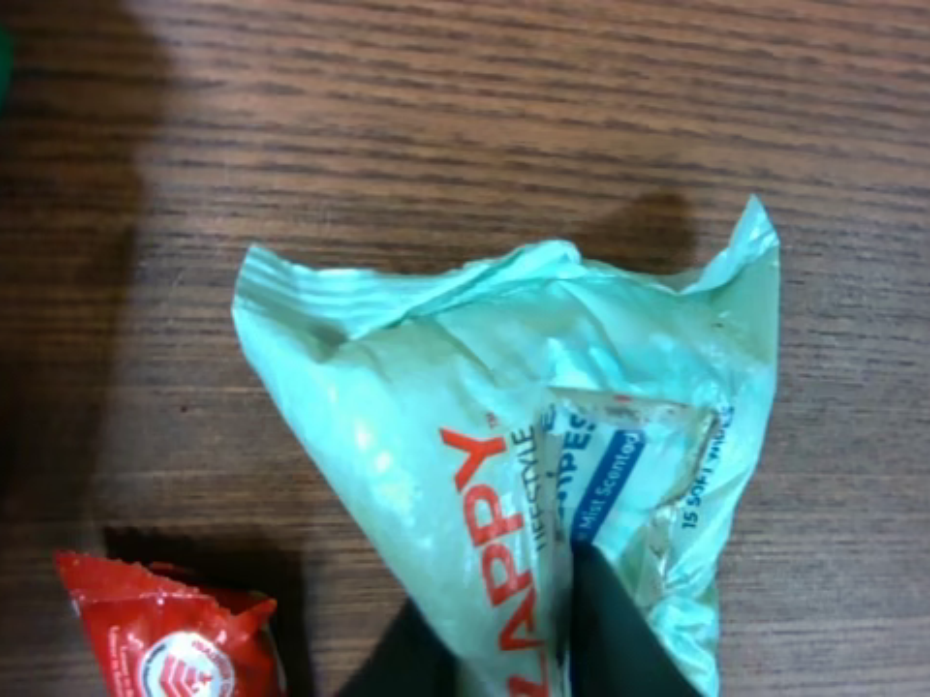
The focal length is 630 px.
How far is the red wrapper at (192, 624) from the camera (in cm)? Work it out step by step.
True size ≈ 2.9 cm
Opposite edges: (84, 624), (266, 624)
Size in the image = 266 - 84 = 182 px
Depth = focal length × true size / size in the image = 630 × 2.9 / 182 = 10.0 cm
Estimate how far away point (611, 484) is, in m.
0.09
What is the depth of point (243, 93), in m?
0.10
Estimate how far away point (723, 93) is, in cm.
10.6
